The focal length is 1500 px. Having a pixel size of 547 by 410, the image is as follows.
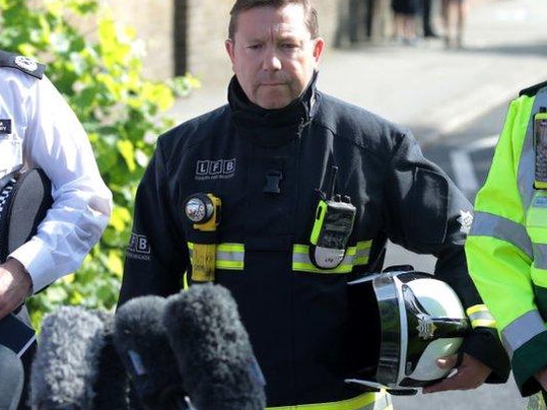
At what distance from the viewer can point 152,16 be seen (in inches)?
609

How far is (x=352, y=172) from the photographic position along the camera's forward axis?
3881 millimetres

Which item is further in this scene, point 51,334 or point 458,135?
point 458,135

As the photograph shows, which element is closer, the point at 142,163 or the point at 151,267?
the point at 151,267

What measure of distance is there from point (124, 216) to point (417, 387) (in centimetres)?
343

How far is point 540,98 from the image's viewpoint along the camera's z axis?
3792mm

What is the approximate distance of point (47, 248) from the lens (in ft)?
13.4

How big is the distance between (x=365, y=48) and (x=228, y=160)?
16620 mm

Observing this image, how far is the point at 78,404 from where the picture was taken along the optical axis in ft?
8.74

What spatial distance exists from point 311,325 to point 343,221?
0.28 meters

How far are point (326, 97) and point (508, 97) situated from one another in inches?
498

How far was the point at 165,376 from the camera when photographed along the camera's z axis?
2720mm

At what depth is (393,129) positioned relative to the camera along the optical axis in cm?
398

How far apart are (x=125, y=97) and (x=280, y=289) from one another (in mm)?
3686

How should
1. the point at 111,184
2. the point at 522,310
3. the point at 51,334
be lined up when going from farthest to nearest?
the point at 111,184 > the point at 522,310 > the point at 51,334

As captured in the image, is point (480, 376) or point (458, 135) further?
point (458, 135)

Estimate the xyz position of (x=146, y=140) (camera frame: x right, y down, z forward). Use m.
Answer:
(-0.62, -0.32, 7.35)

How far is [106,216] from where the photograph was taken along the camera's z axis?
170 inches

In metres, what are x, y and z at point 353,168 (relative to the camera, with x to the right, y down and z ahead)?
(0.21, -0.09, 3.88)

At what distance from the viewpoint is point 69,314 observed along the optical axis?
2.76 m

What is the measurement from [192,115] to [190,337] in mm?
11738

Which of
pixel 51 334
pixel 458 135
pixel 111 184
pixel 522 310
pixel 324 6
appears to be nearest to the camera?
pixel 51 334

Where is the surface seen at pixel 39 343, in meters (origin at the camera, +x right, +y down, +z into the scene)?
(-0.43, 0.26, 2.78)
